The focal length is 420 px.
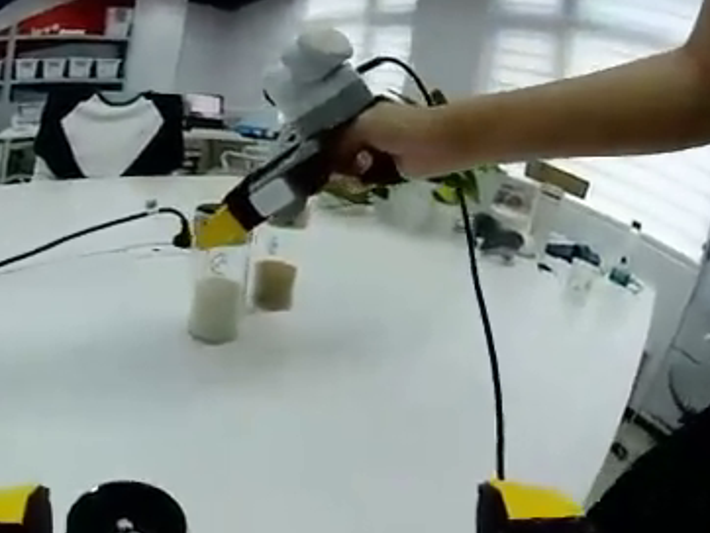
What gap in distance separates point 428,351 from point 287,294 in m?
0.174

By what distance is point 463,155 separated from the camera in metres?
0.280

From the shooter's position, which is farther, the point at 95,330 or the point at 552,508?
the point at 95,330

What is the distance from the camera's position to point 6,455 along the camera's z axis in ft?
0.559

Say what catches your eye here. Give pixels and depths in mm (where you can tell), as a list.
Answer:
- white table (334,432): 297 mm
- black cable (0,259)

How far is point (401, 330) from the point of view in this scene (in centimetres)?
49.2

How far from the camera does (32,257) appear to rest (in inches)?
16.99

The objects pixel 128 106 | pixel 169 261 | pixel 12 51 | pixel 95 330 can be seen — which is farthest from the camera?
pixel 12 51

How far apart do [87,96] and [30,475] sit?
4.058ft

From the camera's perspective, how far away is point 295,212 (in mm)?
324

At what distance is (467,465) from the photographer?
0.293 meters

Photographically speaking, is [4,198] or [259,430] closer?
[259,430]

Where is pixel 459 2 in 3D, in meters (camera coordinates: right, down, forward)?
(0.891, -1.976, 2.591)

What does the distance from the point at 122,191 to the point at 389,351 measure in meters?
0.758

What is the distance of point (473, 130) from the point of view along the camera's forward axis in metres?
0.270

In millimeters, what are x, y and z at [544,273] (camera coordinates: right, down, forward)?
(506, 7, 1015)

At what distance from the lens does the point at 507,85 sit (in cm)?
245.8

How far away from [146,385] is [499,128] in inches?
12.90
